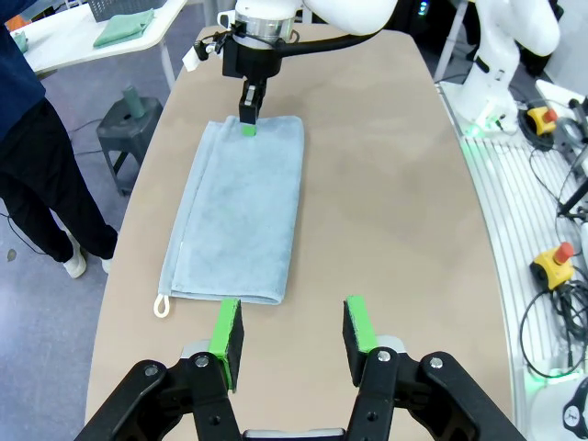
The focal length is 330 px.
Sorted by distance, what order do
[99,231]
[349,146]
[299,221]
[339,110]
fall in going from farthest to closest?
[99,231] → [339,110] → [349,146] → [299,221]

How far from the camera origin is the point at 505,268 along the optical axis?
2.014 feet

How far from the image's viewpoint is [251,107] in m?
0.496

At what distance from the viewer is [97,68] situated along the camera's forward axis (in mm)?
2256

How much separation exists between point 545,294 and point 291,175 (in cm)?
61.2

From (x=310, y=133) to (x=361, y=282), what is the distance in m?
0.292

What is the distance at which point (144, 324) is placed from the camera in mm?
417

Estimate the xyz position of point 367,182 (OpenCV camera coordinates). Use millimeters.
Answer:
(125, -74, 542)

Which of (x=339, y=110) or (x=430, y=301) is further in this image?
(x=339, y=110)

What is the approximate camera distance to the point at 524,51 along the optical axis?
2.285 m

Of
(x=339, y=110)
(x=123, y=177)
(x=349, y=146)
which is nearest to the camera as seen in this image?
(x=349, y=146)

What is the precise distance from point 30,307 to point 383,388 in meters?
1.827

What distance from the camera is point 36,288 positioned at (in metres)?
1.322

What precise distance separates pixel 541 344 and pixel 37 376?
73.20 inches

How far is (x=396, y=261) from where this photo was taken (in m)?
0.471

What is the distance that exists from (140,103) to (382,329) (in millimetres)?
1316

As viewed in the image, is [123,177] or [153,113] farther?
[123,177]

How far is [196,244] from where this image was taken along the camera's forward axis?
0.479 m

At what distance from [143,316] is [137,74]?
2.359m

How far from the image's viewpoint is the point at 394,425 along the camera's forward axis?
0.356 m

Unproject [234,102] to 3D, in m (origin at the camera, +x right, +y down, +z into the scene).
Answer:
(-0.117, -0.252, 0.639)

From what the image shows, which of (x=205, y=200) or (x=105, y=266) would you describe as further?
(x=105, y=266)

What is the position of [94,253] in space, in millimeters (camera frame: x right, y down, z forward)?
(-839, 111, 1240)
